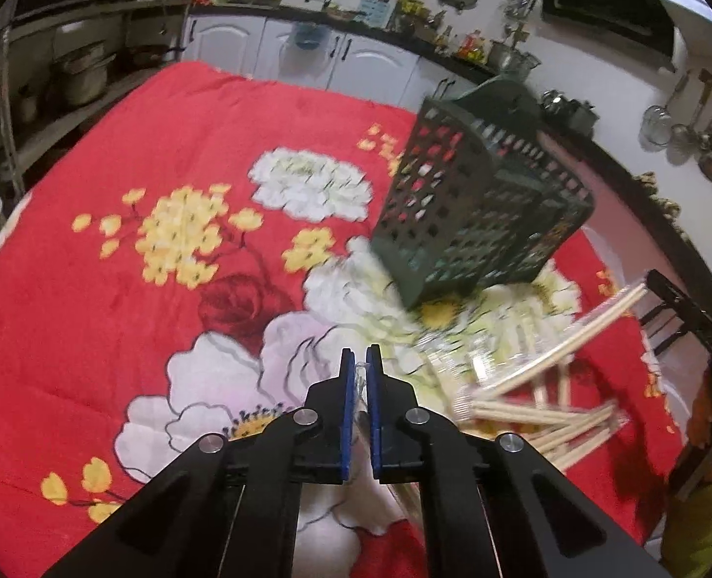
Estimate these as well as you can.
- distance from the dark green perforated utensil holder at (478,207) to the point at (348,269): 9.3 cm
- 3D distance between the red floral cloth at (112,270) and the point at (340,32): 158.8 cm
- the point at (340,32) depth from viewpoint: 109.5 cm
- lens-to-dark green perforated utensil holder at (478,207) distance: 15.1 cm
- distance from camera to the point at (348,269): 20.0 cm
